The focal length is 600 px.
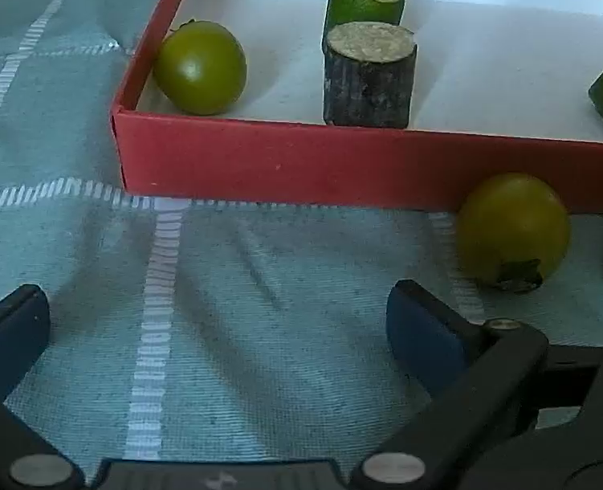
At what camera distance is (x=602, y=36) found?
30.7 cm

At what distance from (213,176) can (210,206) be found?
12 mm

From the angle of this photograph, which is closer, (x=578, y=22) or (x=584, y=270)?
(x=584, y=270)

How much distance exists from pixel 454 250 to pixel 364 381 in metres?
0.051

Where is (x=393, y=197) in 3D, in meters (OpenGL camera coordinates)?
(0.030, 0.015, -0.196)

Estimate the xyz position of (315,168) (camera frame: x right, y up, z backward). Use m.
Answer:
(0.005, 0.024, -0.187)

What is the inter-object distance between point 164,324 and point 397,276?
0.070 meters

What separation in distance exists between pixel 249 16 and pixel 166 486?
276mm

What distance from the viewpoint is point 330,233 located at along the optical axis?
0.192m

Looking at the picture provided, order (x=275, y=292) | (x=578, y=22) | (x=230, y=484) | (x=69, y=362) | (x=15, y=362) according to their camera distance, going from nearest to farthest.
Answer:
(x=230, y=484) < (x=15, y=362) < (x=69, y=362) < (x=275, y=292) < (x=578, y=22)

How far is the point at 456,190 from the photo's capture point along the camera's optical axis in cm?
19.4

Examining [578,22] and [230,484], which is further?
[578,22]

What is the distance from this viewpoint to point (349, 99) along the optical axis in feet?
0.691

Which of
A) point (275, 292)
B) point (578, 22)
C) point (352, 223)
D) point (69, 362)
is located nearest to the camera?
point (69, 362)

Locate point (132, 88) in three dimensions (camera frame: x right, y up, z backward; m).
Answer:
(-0.057, 0.053, -0.194)

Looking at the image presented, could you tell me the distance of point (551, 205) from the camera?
0.530 ft

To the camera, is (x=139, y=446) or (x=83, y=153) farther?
(x=83, y=153)

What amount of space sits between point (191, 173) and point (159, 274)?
35 millimetres

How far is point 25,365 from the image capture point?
126 millimetres

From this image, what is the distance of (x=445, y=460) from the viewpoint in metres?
0.069

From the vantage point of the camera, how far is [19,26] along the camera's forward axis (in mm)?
286

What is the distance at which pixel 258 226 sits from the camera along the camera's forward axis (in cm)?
19.2

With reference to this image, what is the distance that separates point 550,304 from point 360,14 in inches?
5.69
